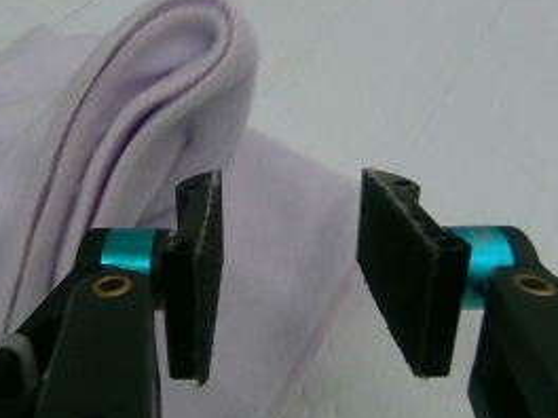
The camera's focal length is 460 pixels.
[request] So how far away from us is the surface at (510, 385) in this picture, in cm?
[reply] 6.7 cm
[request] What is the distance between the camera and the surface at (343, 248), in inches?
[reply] 7.1 in
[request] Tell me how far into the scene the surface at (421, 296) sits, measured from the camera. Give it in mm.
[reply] 78 mm
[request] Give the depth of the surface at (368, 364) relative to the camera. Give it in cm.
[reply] 16.0 cm
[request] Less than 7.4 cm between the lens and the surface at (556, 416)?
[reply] yes
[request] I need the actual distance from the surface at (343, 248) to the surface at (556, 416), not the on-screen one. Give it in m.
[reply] 0.129 m
